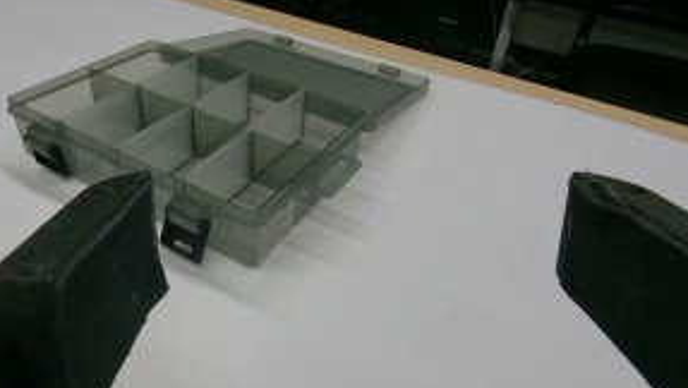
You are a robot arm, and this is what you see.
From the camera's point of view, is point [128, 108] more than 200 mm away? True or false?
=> True
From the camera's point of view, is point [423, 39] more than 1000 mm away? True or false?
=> True
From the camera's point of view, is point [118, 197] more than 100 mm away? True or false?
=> False
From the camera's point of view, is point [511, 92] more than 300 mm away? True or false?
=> True
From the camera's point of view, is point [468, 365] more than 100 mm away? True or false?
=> True
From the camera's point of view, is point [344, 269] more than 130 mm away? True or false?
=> True
